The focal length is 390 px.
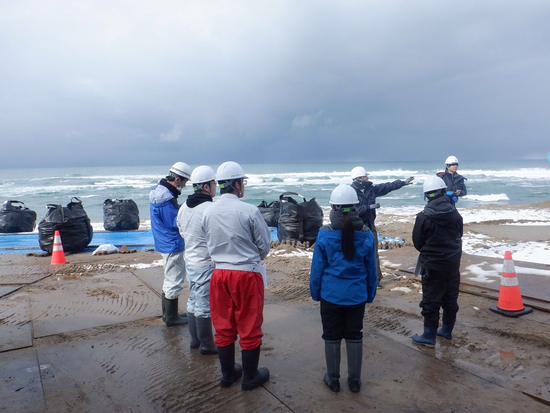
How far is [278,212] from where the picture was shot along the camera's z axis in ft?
36.5

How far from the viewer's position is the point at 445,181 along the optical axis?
19.4 ft

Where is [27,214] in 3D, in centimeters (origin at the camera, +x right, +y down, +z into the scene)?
(-761, 26, 1184)

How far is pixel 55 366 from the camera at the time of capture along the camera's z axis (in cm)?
321

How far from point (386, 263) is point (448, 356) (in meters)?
3.35

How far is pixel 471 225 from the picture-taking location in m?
10.3

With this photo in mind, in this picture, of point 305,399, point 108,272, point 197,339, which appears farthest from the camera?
point 108,272

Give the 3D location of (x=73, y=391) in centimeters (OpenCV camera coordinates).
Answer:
(-147, 135, 282)

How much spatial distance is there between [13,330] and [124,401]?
2066mm

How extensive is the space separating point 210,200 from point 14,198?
3192 cm

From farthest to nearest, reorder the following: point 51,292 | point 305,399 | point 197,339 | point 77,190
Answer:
point 77,190, point 51,292, point 197,339, point 305,399

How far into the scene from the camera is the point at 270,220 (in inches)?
432

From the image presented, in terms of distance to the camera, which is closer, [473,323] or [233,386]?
[233,386]

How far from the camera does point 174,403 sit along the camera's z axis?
2652mm

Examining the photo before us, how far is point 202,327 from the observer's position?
10.9ft

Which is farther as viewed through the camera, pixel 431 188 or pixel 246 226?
pixel 431 188

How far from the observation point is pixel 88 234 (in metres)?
8.48

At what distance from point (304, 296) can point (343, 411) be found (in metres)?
2.51

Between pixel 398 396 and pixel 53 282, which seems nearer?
pixel 398 396

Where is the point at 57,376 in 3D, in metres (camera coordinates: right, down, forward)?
(-1.72, 1.34, 3.04)

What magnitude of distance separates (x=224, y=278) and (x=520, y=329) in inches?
117

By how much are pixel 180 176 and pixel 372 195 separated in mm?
2635

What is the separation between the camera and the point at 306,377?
9.70 feet
